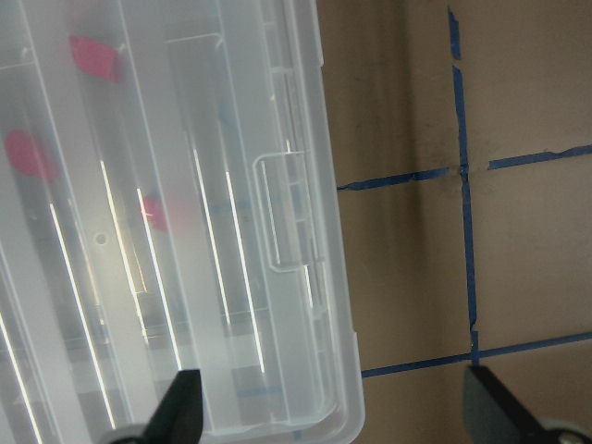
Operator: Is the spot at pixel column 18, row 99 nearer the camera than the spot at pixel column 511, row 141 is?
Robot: yes
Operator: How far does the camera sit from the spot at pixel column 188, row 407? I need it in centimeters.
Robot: 12.8
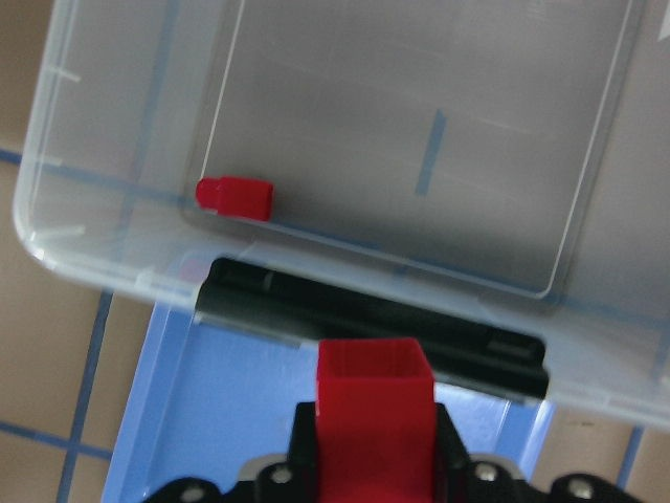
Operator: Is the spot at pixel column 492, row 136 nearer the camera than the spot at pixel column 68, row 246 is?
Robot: no
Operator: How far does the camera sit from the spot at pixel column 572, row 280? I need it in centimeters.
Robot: 41.1
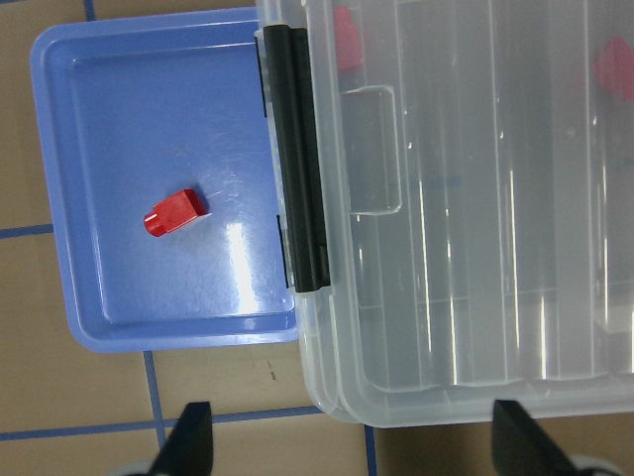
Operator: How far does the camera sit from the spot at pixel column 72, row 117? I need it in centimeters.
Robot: 47.4
